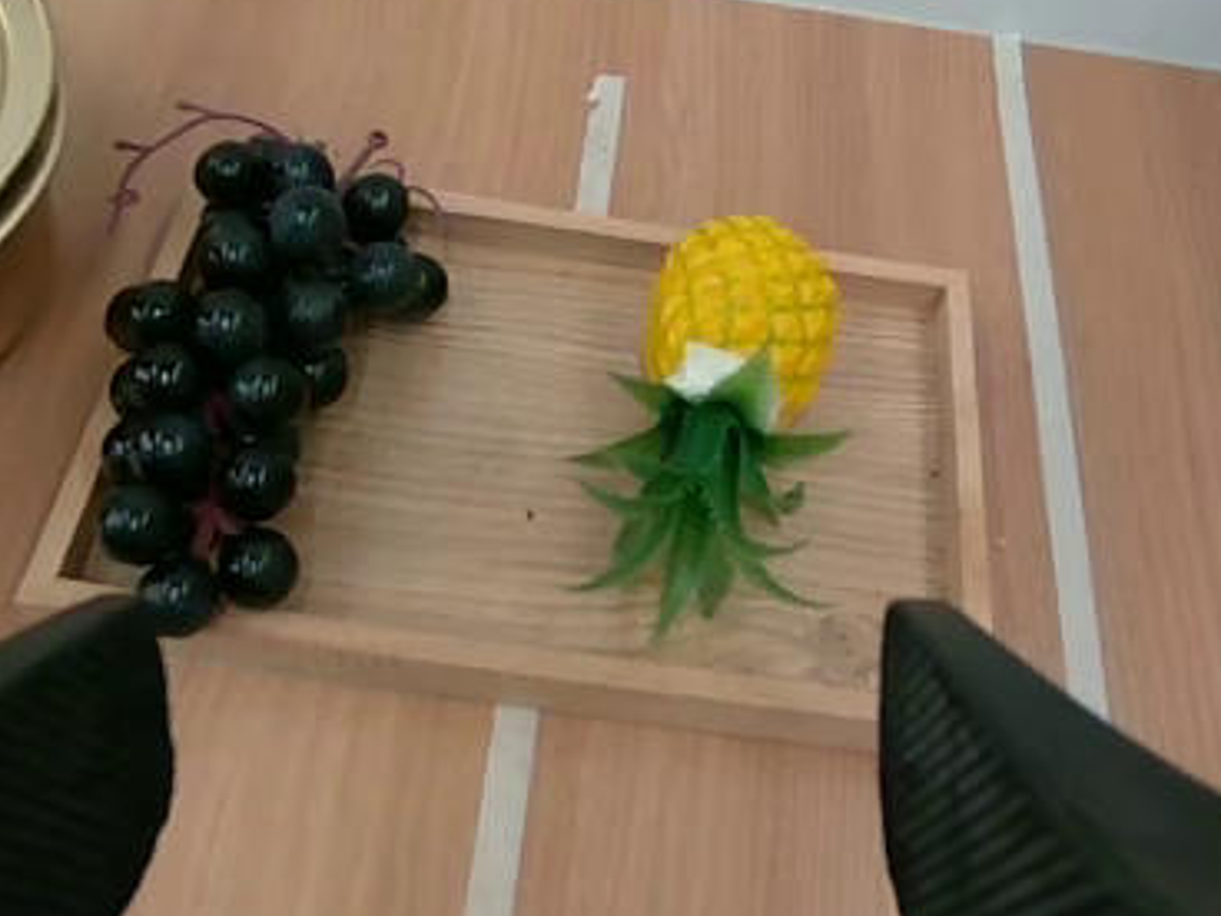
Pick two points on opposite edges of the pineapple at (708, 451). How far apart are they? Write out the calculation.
True span ~ 11.9 cm
Edges: (675, 619), (756, 215)
Span in the image = sqrt((756 - 675)**2 + (619 - 215)**2) = 412 px
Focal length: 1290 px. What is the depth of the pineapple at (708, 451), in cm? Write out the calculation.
Distance = focal length * true span / span in the image = 1290 * 11.9 / 412 = 37.3 cm
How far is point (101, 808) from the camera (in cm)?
10.4
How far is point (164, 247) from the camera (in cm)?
40.2
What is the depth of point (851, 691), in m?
0.344
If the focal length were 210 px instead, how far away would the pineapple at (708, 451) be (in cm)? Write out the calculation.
Distance = focal length * true span / span in the image = 210 * 11.9 / 412 = 6.1 cm
